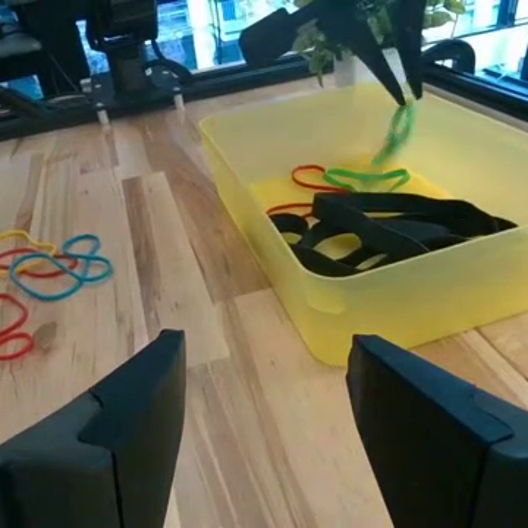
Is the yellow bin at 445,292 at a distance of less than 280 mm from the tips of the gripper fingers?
yes
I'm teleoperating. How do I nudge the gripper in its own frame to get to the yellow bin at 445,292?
95 mm to the right, 37 mm down, 114 mm forward
